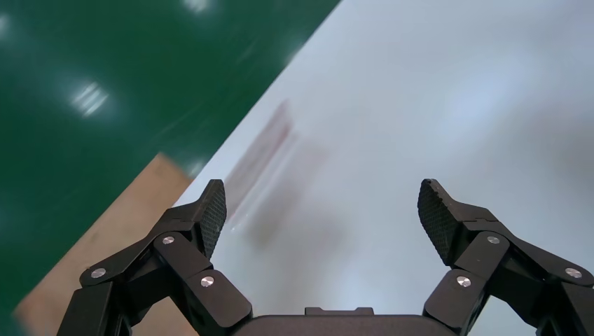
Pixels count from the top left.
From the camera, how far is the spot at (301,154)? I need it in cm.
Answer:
50.6cm
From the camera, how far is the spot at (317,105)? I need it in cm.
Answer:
52.2cm
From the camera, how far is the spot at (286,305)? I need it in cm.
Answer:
45.6cm
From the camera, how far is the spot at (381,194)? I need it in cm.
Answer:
49.5cm
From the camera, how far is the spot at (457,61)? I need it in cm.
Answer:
54.0cm
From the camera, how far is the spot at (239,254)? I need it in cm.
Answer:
47.1cm
